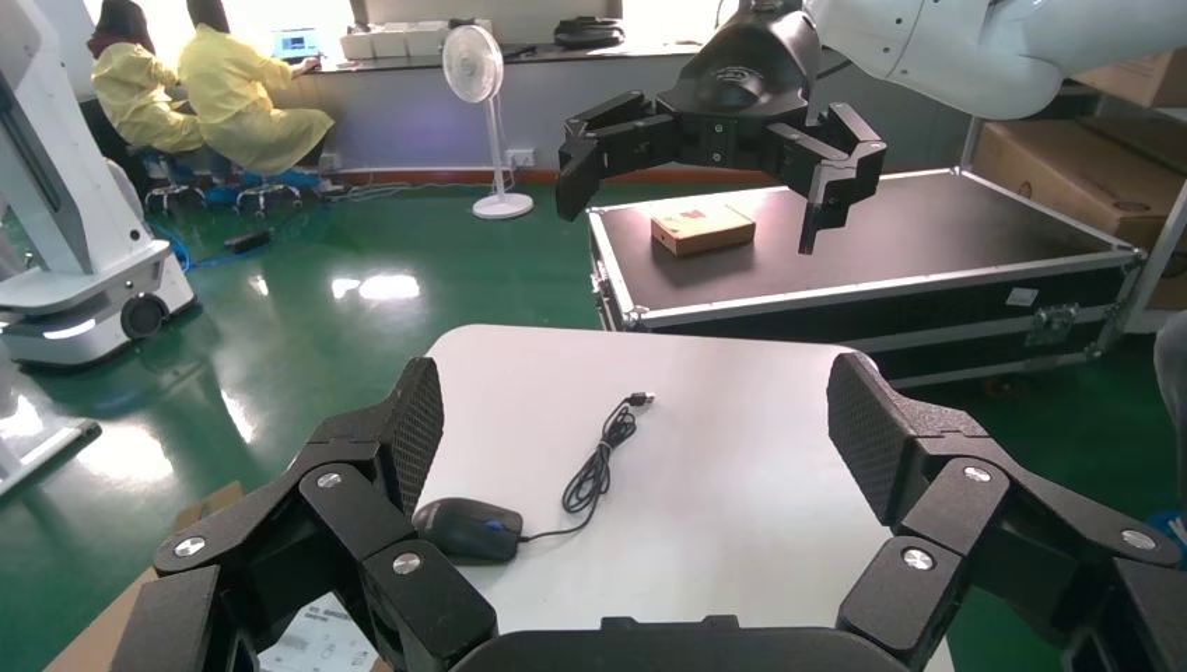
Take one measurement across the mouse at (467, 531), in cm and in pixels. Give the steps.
True size ~ 5.7 cm
Edges: (467, 499), (467, 563)
Size in pixels = 563 - 499 = 64 px
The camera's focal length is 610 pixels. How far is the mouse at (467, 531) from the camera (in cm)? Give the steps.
Depth = focal length * true size / size in pixels = 610 * 5.7 / 64 = 54.3 cm
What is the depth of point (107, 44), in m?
3.157
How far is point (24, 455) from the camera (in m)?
1.839
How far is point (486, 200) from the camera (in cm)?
354.9
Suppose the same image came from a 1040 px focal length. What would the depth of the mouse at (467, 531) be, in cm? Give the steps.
Depth = focal length * true size / size in pixels = 1040 * 5.7 / 64 = 92.6 cm
